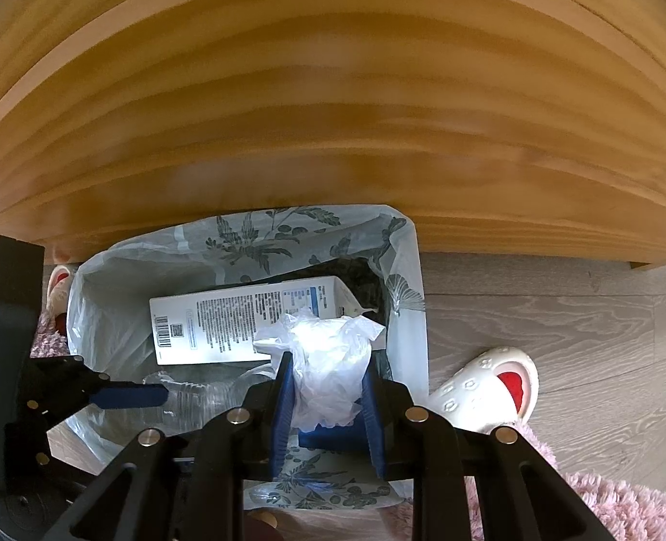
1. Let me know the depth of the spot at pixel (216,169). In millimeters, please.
Around 133 millimeters.
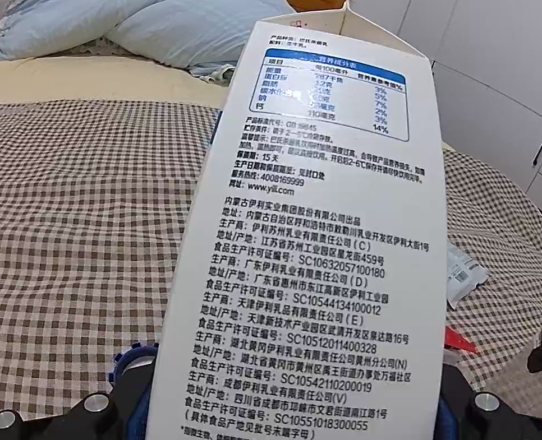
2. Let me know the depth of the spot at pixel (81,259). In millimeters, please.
Around 283 millimeters.
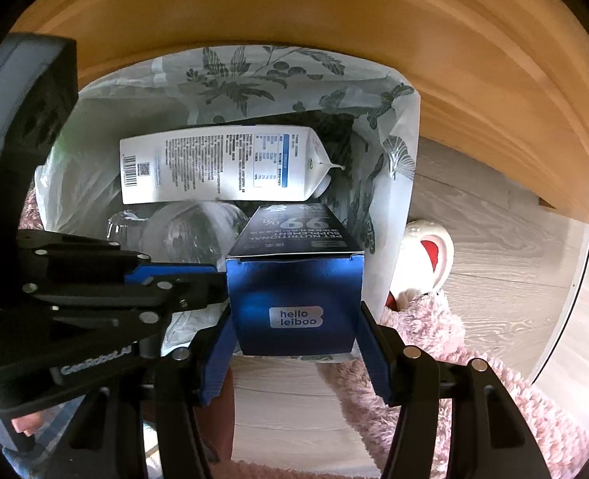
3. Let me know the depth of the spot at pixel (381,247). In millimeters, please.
Around 126 millimeters.
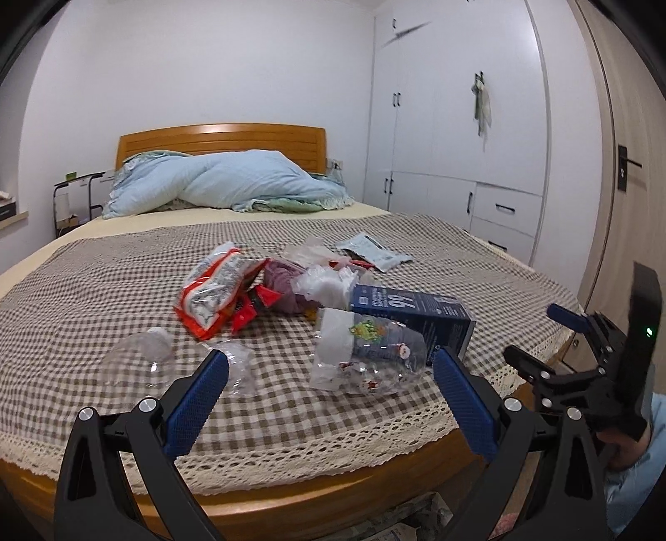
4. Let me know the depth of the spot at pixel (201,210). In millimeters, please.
Around 1180 millimeters.
